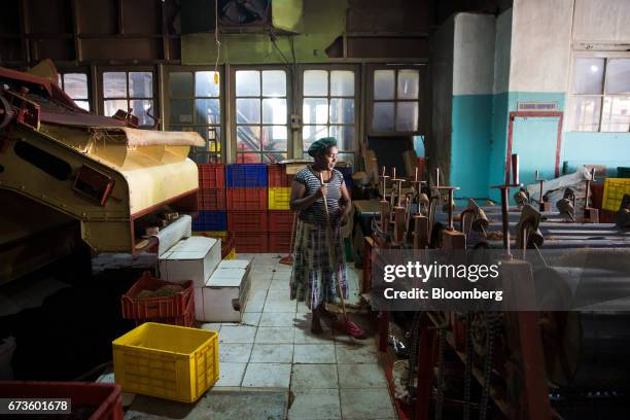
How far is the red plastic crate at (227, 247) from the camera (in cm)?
608.6
